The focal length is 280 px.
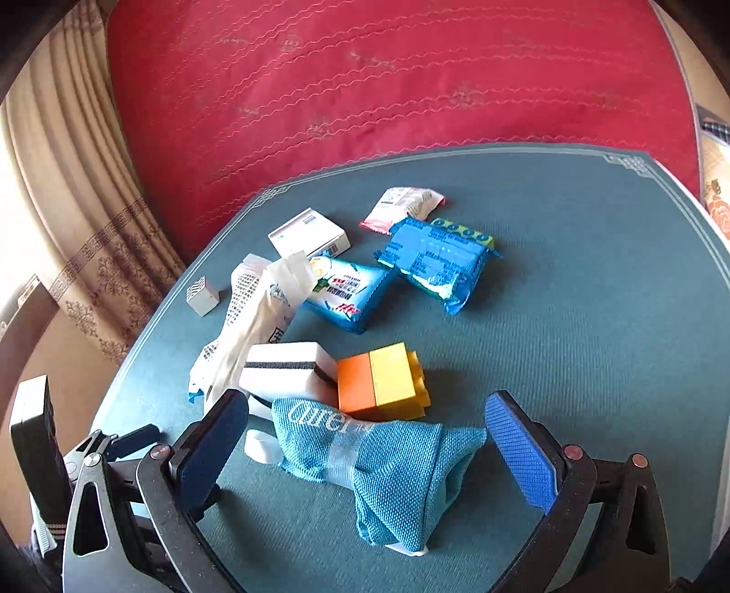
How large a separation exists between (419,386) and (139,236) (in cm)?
102.2

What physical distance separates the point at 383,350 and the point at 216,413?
0.284ft

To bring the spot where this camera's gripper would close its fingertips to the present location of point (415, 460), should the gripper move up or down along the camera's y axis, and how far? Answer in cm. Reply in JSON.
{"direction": "down", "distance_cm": 2.1}

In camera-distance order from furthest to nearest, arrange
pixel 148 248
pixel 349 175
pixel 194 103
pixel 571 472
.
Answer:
1. pixel 148 248
2. pixel 194 103
3. pixel 349 175
4. pixel 571 472

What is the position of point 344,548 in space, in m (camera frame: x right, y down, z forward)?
(-0.011, 0.121, 0.104)

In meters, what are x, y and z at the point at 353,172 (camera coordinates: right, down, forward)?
(-0.020, -0.231, 0.433)

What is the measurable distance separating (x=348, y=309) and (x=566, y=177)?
0.295 metres

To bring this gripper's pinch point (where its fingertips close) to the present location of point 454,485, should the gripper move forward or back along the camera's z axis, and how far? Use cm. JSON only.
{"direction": "back", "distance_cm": 3.3}

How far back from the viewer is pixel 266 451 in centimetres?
12.7

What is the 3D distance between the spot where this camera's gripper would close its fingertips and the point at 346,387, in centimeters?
1.3

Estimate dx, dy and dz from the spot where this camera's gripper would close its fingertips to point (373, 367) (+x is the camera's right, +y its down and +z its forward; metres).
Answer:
(0.003, -0.008, 0.009)

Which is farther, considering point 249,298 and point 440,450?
point 249,298

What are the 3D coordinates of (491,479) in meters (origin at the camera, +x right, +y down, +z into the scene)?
(0.060, 0.081, 0.107)

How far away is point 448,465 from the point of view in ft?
0.302

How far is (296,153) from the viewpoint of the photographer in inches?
22.44

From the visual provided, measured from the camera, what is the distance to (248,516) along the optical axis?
12.8 centimetres

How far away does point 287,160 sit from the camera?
1.925 feet

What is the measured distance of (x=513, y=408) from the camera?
88 mm

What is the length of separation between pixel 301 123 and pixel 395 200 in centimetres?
44.0

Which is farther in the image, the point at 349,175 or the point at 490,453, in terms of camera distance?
the point at 349,175

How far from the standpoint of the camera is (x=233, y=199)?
694mm

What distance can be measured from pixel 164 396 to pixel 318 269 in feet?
0.687

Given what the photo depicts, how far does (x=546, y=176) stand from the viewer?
252 mm

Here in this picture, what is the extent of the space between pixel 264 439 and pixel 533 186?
1.096 feet

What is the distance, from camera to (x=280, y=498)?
5.22 inches

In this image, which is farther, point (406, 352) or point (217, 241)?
point (217, 241)

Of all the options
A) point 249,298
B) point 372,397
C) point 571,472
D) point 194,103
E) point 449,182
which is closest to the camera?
point 571,472
